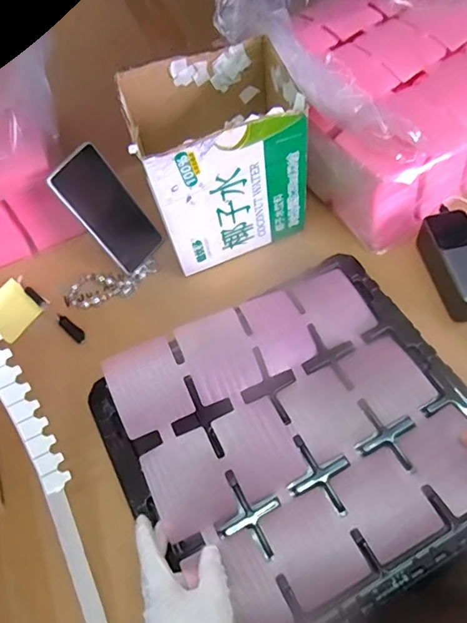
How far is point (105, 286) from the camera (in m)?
0.628
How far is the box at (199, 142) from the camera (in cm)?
58.3
